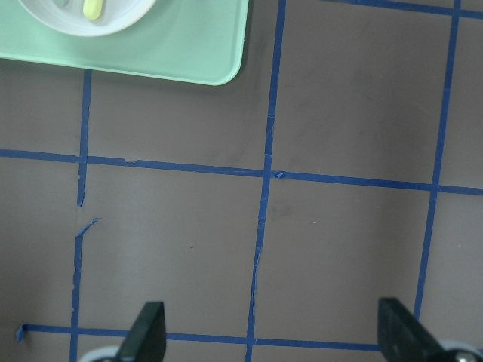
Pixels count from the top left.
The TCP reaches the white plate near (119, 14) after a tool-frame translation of 6.7 in left, 9.4 in up and 12.1 in forward.
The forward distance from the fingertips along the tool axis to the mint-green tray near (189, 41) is 12.3 in.
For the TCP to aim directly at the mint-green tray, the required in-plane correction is 3.3 in left and 8.2 in up.
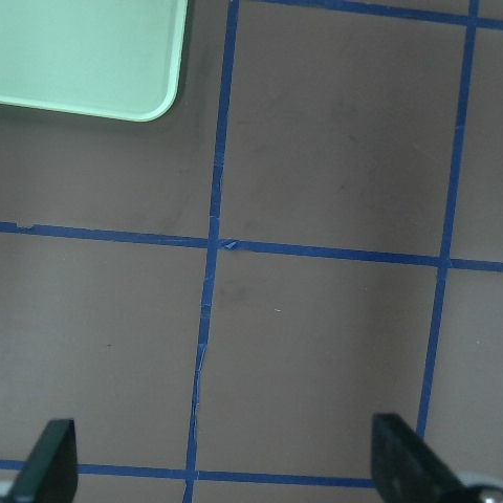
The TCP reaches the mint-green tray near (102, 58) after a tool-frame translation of 3.6 in left, 8.2 in up and 12.4 in forward.
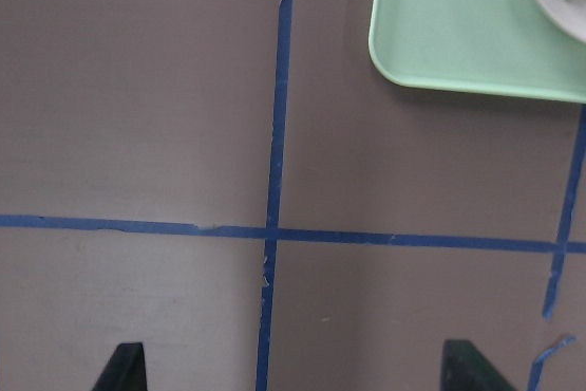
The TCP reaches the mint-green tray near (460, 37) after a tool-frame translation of 5.4 in right, 5.5 in up and 9.8 in forward.
